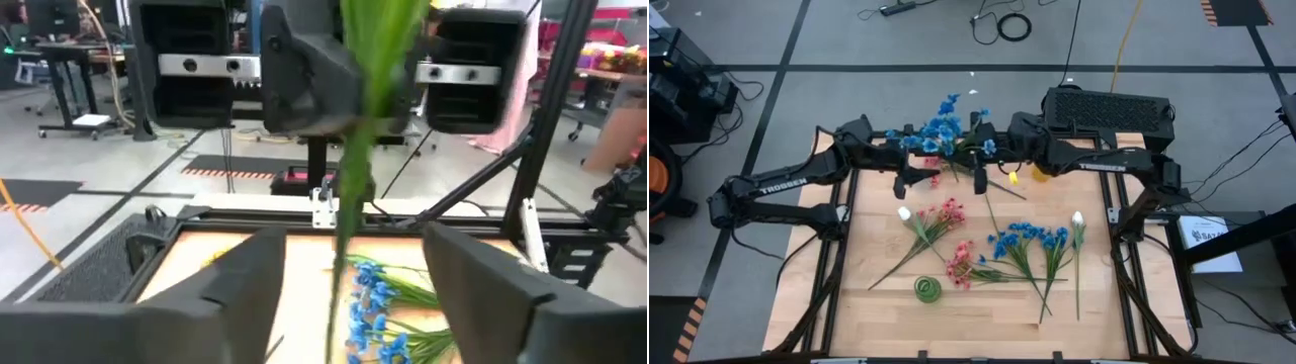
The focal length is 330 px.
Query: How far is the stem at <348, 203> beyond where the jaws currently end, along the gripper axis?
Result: 21mm
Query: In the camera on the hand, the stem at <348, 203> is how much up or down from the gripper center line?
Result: Up 5mm
